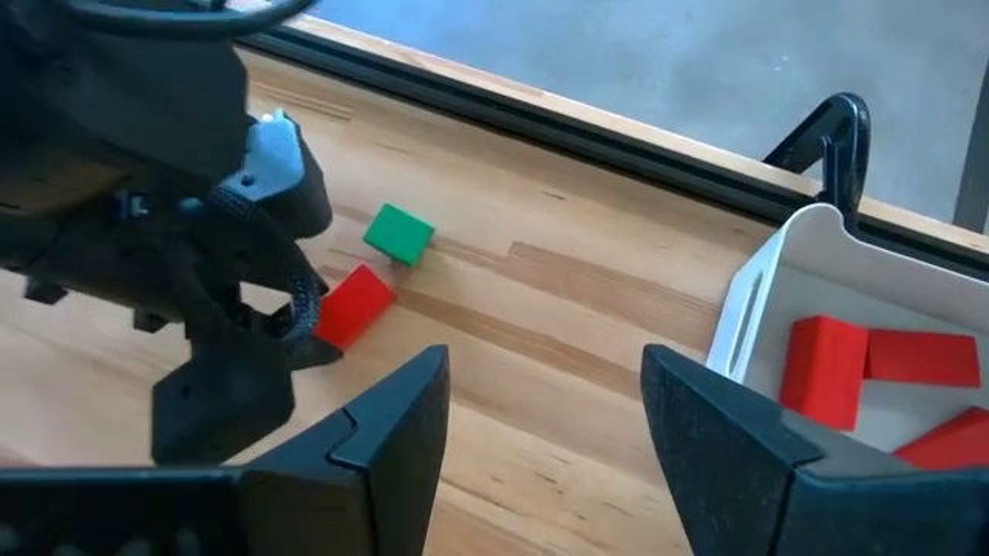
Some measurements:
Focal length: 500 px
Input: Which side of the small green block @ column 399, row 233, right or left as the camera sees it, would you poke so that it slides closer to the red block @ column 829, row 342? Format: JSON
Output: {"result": "left"}
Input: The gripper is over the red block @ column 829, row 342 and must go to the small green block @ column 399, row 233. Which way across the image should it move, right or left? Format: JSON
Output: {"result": "left"}
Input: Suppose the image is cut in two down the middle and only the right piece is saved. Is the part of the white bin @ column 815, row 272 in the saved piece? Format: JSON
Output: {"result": "yes"}
